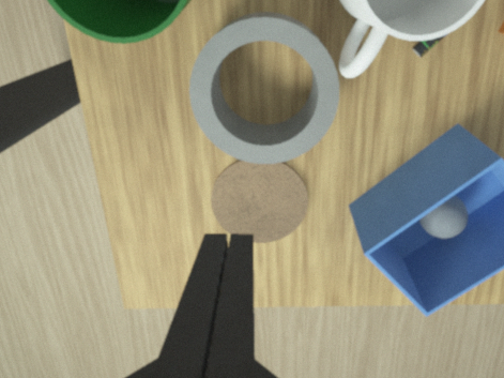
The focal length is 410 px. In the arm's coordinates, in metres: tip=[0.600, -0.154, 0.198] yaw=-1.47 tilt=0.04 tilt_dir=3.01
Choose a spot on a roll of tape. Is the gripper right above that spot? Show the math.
Roll of tape: at (253, 134)
Spot straight below the gripper: (260, 77)
Error right in the image ≈ -0.005 m
Error up in the image ≈ -0.039 m
Image right, in the arm's axes = (cos(yaw), sin(yaw)) = (cos(-1.47), sin(-1.47)) = (0.101, -0.995)
Image up, in the arm's axes = (-sin(yaw), cos(yaw)) = (0.995, 0.101)
Move = error right × image right + error up × image up = -0.005 × (0.101, -0.995) + (-0.039) × (0.995, 0.101) = (-0.039, 0.001) m
New position = tip + move = (0.600, -0.154) + (-0.039, 0.001) = (0.561, -0.153) m
Length of the move = √((-0.039)² + 0.001²) = 0.039 m
Lined up (within 0.02 m)? 0.039 ≥ 0.02, so no
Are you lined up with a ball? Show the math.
Ball: at (446, 218)
Spot straight below the gripper: (260, 77)
Error right in the image ≈ 0.154 m
Error up in the image ≈ -0.105 m
Image right, in the arm's axes = (cos(yaw), sin(yaw)) = (cos(-1.47), sin(-1.47)) = (0.101, -0.995)
Image up, in the arm's axes = (-sin(yaw), cos(yaw)) = (0.995, 0.101)
Move = error right × image right + error up × image up = 0.154 × (0.101, -0.995) + (-0.105) × (0.995, 0.101) = (-0.089, -0.164) m
New position = tip + move = (0.600, -0.154) + (-0.089, -0.164) = (0.511, -0.318) m
Length of the move = √((-0.089)² + (-0.164)²) = 0.187 m
Lined up (within 0.02 m)? 0.187 ≥ 0.02, so no
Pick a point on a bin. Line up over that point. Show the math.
Bin: at (464, 254)
Spot straight below the gripper: (260, 77)
Error right in the image ≈ 0.175 m
Error up in the image ≈ -0.139 m
Image right, in the arm's axes = (cos(yaw), sin(yaw)) = (cos(-1.47), sin(-1.47)) = (0.101, -0.995)
Image up, in the arm's axes = (-sin(yaw), cos(yaw)) = (0.995, 0.101)
Move = error right × image right + error up × image up = 0.175 × (0.101, -0.995) + (-0.139) × (0.995, 0.101) = (-0.121, -0.188) m
New position = tip + move = (0.600, -0.154) + (-0.121, -0.188) = (0.479, -0.342) m
Length of the move = √((-0.121)² + (-0.188)²) = 0.224 m
Lined up already (within 0.02 m)? 0.224 ≥ 0.02, so no
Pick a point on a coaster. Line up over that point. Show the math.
Coaster: at (259, 200)
Spot straight below the gripper: (260, 77)
Error right in the image ≈ 0.000 m
Error up in the image ≈ -0.112 m
Image right, in the arm's axes = (cos(yaw), sin(yaw)) = (cos(-1.47), sin(-1.47)) = (0.101, -0.995)
Image up, in the arm's axes = (-sin(yaw), cos(yaw)) = (0.995, 0.101)
Move = error right × image right + error up × image up = 0.000 × (0.101, -0.995) + (-0.112) × (0.995, 0.101) = (-0.111, -0.011) m
New position = tip + move = (0.600, -0.154) + (-0.111, -0.011) = (0.489, -0.165) m
Length of the move = √((-0.111)² + (-0.011)²) = 0.112 m
Lined up already (within 0.02 m)? 0.112 ≥ 0.02, so no
